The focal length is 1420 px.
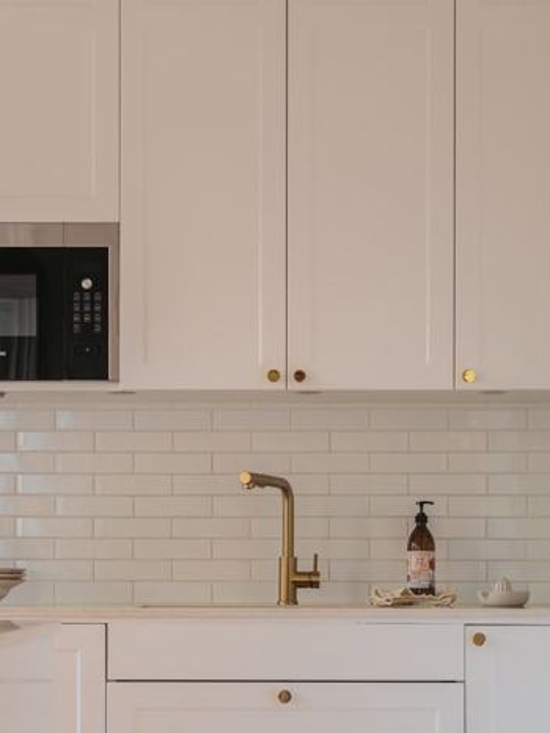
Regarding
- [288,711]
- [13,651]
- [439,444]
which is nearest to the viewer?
[13,651]

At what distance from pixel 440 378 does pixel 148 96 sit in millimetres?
1007

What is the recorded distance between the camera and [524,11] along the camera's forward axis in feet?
12.0

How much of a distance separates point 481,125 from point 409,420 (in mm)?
811

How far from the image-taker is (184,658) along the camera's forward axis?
329 centimetres

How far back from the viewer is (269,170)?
3608 millimetres

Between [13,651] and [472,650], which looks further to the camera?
[472,650]

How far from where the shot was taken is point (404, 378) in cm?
356

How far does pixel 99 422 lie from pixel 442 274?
104 centimetres

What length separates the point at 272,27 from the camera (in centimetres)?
365

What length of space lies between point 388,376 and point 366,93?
2.30ft

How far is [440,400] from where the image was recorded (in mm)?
3810

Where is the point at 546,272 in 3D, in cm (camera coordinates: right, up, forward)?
(67, 23, 356)

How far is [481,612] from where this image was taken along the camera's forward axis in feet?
10.8

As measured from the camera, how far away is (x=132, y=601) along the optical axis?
12.7 ft

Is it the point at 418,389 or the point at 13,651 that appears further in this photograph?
the point at 418,389

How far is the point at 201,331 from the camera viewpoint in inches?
141

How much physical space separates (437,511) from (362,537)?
219 mm

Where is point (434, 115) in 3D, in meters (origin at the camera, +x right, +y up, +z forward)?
(0.40, 0.61, 3.62)

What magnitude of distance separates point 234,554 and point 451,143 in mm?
1226

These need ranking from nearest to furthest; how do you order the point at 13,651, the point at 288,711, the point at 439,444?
1. the point at 13,651
2. the point at 288,711
3. the point at 439,444

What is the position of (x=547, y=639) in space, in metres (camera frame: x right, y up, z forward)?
(0.64, -0.64, 3.28)

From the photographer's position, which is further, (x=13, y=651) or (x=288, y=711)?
(x=288, y=711)
